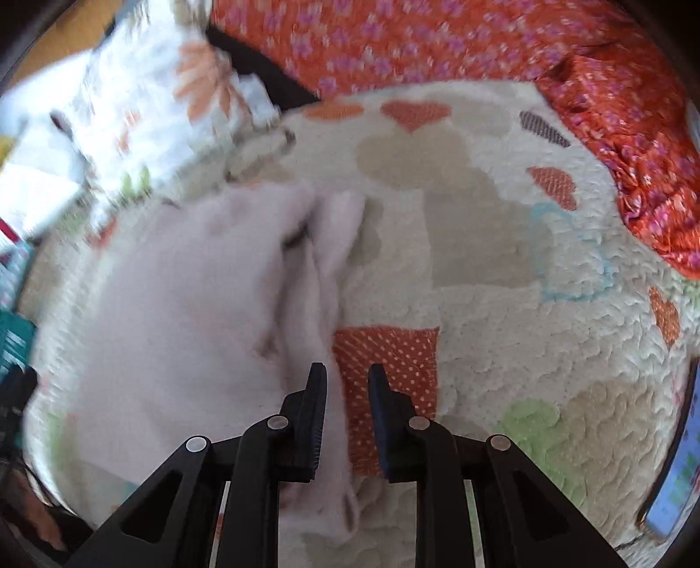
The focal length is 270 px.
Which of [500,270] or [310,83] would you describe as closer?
[500,270]

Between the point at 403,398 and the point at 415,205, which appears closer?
the point at 403,398

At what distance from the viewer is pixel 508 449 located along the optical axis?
0.061m

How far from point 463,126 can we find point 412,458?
314 mm

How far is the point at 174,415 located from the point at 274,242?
0.120 m

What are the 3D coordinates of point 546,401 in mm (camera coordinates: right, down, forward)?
(125, 63, 125)

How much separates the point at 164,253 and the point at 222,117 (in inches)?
11.16

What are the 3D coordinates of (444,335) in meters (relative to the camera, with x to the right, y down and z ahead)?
(0.061, 0.022, 0.160)

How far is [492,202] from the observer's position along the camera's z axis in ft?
0.634

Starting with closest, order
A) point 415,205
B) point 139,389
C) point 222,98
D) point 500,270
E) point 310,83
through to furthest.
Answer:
point 139,389 < point 500,270 < point 415,205 < point 222,98 < point 310,83

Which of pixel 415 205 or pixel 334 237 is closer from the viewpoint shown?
pixel 334 237

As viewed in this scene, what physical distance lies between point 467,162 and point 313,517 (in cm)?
29.5

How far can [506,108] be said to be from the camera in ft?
0.796

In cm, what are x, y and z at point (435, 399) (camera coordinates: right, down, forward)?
(5.1, 5.7, 14.3)

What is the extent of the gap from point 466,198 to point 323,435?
20.6cm

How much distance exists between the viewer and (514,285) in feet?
0.537

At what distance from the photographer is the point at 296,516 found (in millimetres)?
102

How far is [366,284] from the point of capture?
18.8 centimetres

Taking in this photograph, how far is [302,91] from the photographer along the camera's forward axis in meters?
0.352

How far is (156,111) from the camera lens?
253 mm

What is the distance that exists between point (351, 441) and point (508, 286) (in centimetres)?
14.4

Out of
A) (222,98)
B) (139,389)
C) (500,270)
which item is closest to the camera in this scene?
(139,389)

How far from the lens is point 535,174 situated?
19.6 cm
